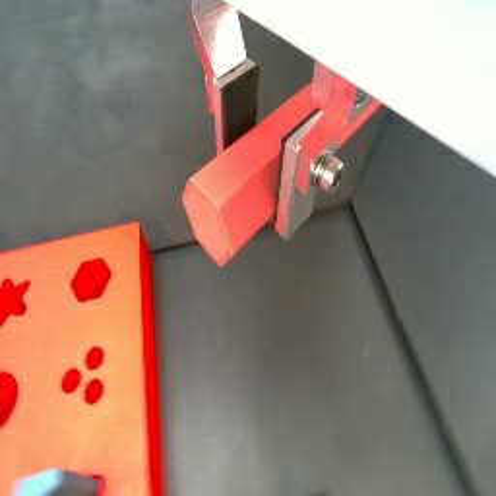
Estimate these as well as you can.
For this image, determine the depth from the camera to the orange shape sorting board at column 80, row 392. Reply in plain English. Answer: 22.9 cm, roughly.
